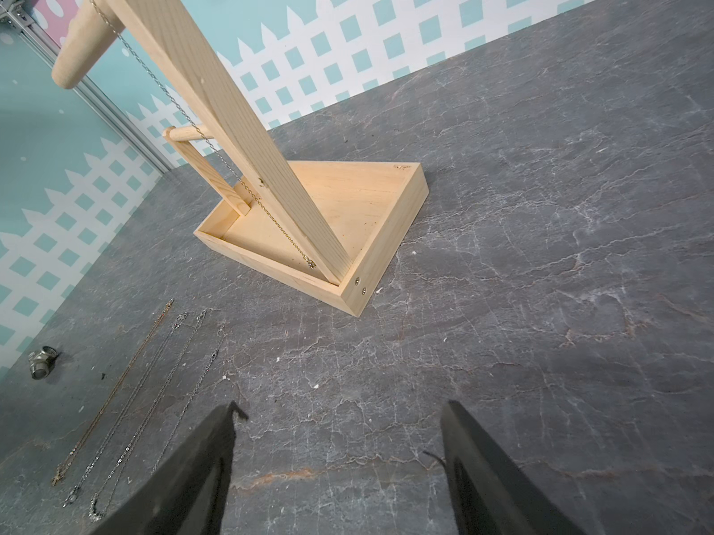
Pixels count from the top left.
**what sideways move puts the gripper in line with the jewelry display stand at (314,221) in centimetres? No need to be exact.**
Left 2 centimeters

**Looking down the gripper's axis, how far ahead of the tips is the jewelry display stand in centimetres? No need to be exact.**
14 centimeters

